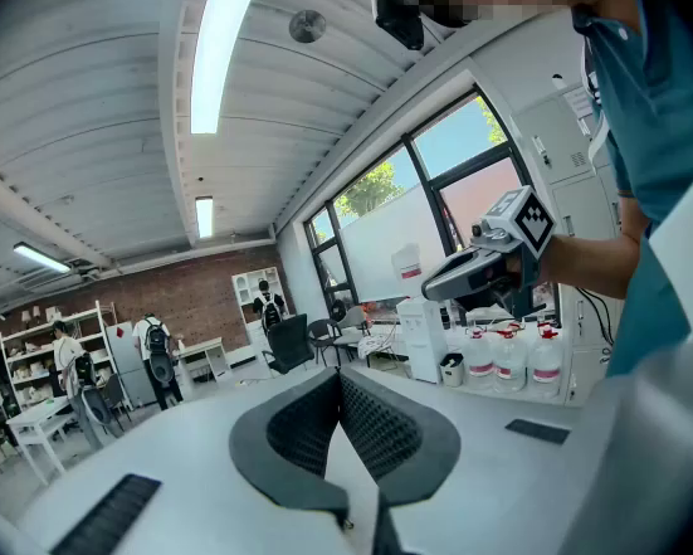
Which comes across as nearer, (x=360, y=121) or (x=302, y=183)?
(x=360, y=121)

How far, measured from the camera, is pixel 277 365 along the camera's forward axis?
2165mm

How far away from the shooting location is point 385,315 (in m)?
3.235

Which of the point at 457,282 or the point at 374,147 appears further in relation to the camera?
the point at 374,147

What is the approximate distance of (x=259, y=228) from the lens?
4.618 meters

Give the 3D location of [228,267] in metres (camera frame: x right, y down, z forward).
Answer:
(-2.889, -0.241, 4.163)

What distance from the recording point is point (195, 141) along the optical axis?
1379 mm

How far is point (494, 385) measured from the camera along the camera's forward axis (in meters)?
1.334

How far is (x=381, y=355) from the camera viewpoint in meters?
2.904

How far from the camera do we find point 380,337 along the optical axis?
228.9 centimetres

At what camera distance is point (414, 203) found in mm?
2295

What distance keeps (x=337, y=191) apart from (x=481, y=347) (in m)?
3.103

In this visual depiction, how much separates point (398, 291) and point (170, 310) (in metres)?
4.720

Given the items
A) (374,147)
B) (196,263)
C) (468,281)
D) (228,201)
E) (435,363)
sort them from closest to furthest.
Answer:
(468,281)
(435,363)
(374,147)
(228,201)
(196,263)

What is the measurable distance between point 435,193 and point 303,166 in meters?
1.988

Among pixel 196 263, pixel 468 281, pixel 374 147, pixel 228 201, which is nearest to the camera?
pixel 468 281

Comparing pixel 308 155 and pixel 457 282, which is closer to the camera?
pixel 457 282

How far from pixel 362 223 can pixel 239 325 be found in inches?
145.21

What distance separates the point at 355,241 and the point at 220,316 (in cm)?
353.8

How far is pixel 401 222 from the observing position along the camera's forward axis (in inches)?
99.14

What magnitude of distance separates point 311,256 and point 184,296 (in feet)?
10.205

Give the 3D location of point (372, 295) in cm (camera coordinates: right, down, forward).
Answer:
(46.4, 31.0, 330.5)

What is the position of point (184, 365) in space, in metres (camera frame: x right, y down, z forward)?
(-3.345, 1.858, 2.983)
